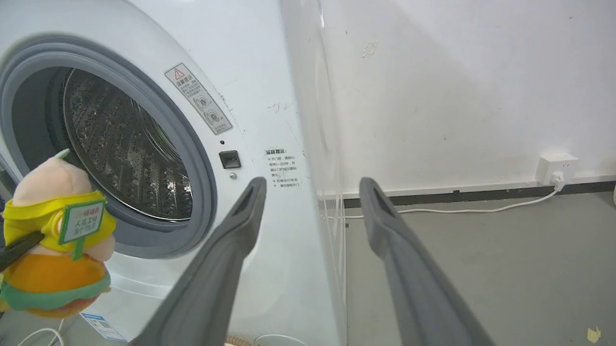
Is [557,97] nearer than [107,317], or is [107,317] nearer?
[107,317]

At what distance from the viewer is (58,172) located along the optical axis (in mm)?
227

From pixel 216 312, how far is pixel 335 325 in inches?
15.42

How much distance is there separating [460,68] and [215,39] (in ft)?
2.261

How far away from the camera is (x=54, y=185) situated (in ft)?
0.724

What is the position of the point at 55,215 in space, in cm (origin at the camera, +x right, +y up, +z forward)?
(-21.8, -3.9, 19.3)

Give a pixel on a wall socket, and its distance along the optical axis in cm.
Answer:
(555, 167), 71.0 cm

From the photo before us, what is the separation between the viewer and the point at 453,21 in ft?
1.950

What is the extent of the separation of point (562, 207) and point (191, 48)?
1069mm

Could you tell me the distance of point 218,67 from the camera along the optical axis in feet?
0.700

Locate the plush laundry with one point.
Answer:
[53, 240]

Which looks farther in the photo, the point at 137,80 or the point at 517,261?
the point at 517,261

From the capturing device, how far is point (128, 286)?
1.408ft

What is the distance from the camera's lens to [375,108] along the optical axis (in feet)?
2.383

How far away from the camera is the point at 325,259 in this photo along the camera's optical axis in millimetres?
310

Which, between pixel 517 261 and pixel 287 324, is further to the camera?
pixel 517 261

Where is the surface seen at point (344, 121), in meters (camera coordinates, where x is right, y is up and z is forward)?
(0.121, 0.160, 0.760)

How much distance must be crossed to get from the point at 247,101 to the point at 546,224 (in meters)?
0.916

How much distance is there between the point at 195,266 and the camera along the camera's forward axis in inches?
2.62
